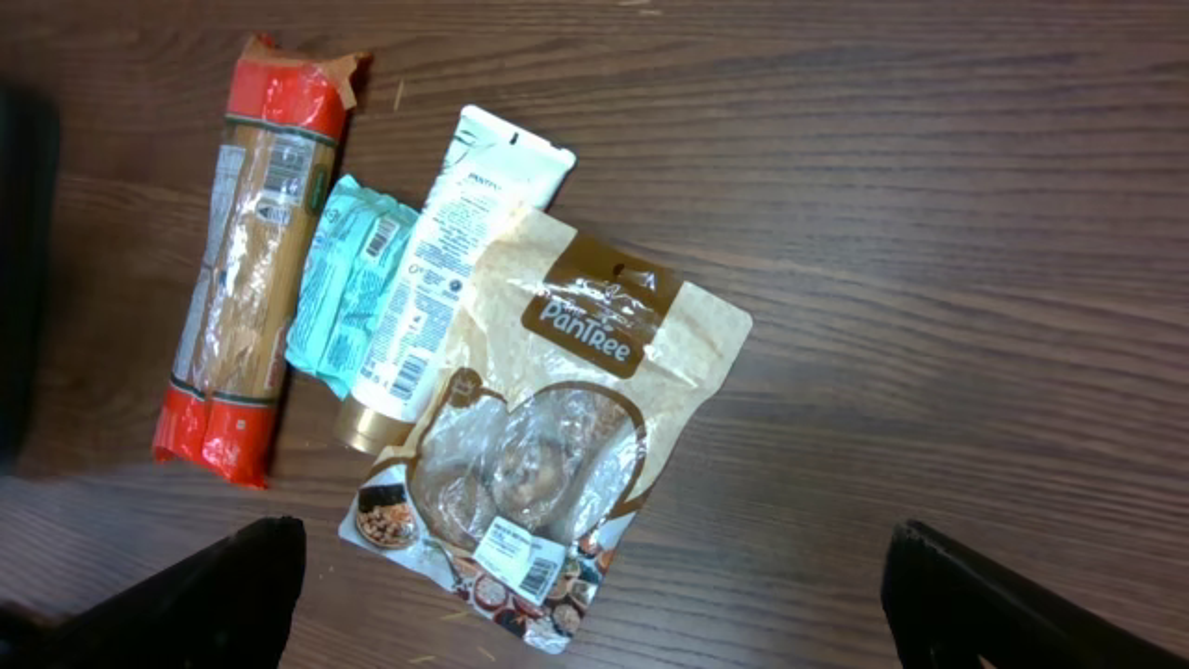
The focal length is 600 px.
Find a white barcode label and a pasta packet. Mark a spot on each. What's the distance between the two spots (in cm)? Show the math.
White barcode label: pixel (522, 558), depth ~ 33.9 cm
Pasta packet: pixel (591, 344), depth ~ 33.1 cm
Gap in the image plane ~ 12.7 cm
Depth gap = 33.9 - 33.1 = 0.8 cm
Total distance = sqrt(gap in the image plane**2 + depth gap**2) = sqrt(12.7**2 + 0.8**2) = 12.7 cm
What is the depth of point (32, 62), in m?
0.516
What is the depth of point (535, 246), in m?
0.352
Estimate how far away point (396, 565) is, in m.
0.394
